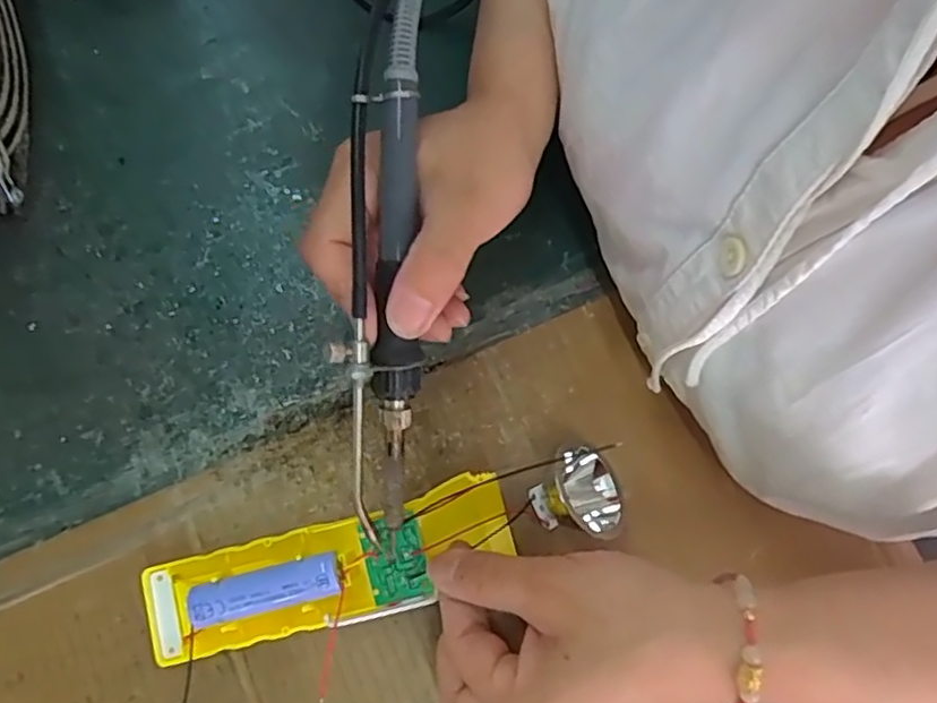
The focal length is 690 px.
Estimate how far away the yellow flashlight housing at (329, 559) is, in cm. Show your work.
Edges: (149, 629), (509, 520)
Actual span ≈ 15.7 cm
Span in the image = √((509 - 149)² + (629 - 520)²) = 376 px
Depth = focal length × actual span / span in the image = 690 × 15.7 / 376 = 28.8 cm
